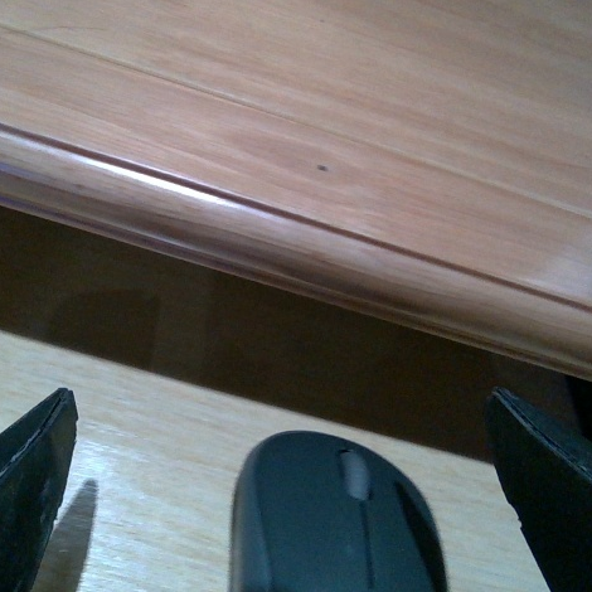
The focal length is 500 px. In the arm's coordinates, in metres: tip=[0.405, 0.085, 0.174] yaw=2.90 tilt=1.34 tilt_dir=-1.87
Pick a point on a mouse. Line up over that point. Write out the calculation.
Mouse: pixel (335, 518)
Spot straight below the gripper: (202, 538)
Gap right in the image: about 0.029 m
Gap up in the image: about -0.003 m
Image right, in the arm's axes = (cos(yaw), sin(yaw)) = (cos(2.90), sin(2.90)) = (-0.971, 0.239)
Image up, in the arm's axes = (-sin(yaw), cos(yaw)) = (-0.239, -0.971)
Move = gap right * image right + gap up * image up = 0.029 * (-0.971, 0.239) + (-0.003) * (-0.239, -0.971) = (-0.027, 0.010) m
Target = tip + move = (0.405, 0.085) + (-0.027, 0.010) = (0.378, 0.095) m
Length of the move = sqrt((-0.027)^2 + 0.010^2) = 0.029 m
Lined up to begin with (within 0.02 m)? 0.029 >= 0.02, so no
